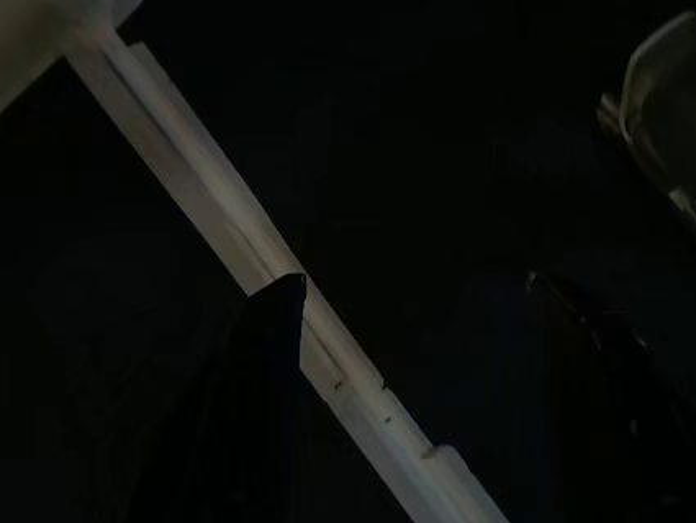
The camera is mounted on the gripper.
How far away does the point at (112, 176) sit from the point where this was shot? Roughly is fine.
Estimated at 0.67 m.
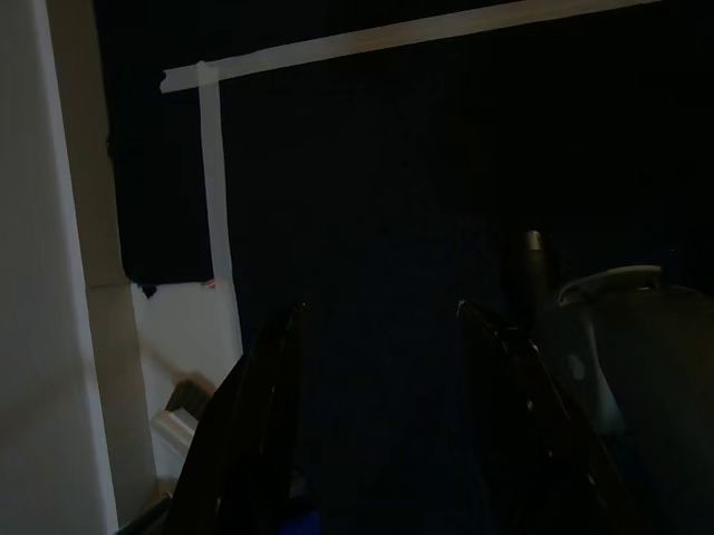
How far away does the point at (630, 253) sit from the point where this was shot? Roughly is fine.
Estimated at 0.59 m.
